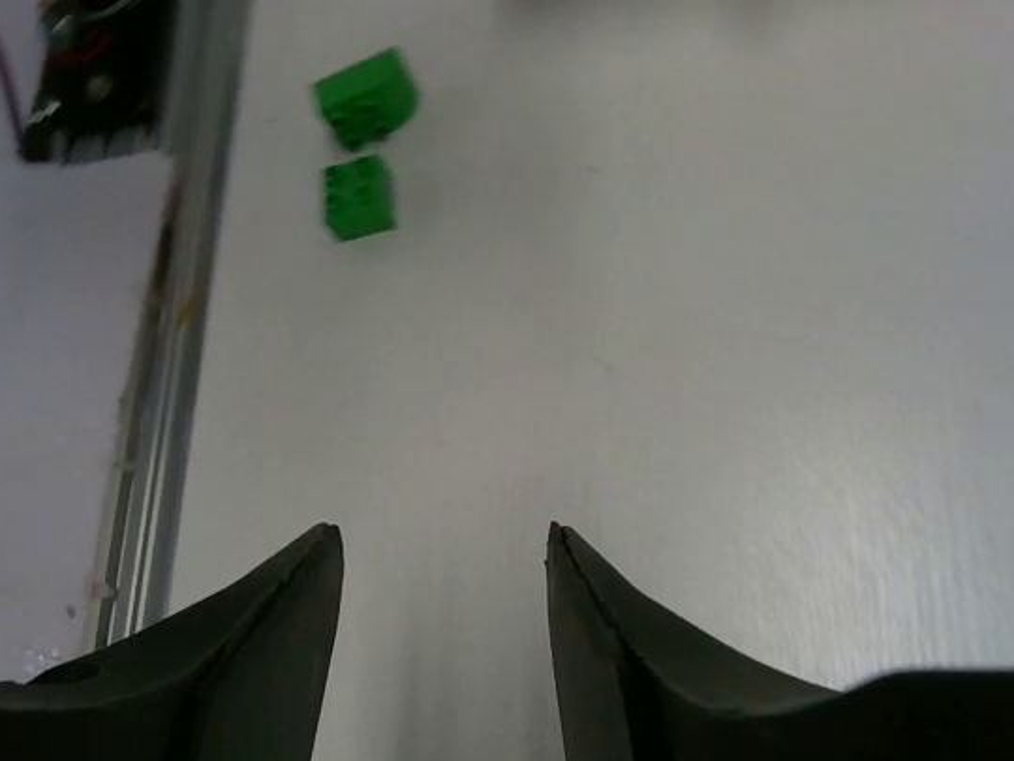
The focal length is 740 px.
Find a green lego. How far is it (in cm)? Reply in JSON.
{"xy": [367, 102], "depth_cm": 35.6}
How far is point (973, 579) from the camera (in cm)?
25.2
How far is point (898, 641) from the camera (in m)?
0.254
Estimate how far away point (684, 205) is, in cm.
32.1
